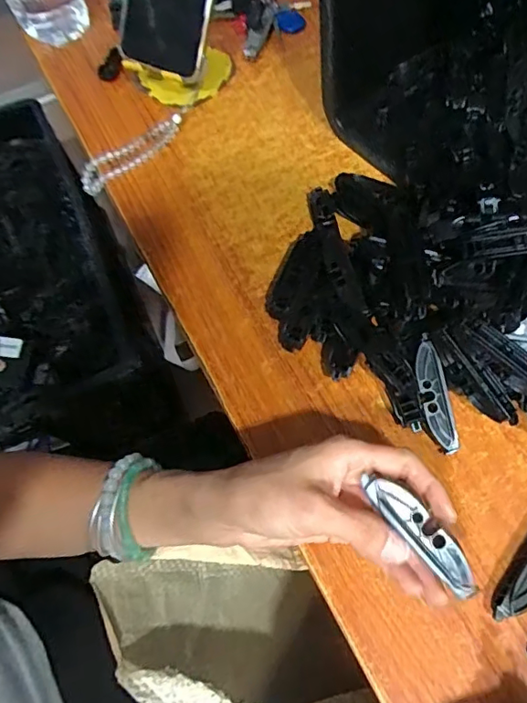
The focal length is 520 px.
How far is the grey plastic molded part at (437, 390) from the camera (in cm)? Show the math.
Opposite edges: (423, 339), (447, 455)
Physical size: about 8.0 cm
Size in pixels = sqrt((447 - 423)^2 + (455 - 339)^2) = 118 px
Distance = focal length * physical size / size in pixels = 520 * 8.0 / 118 = 35.3 cm
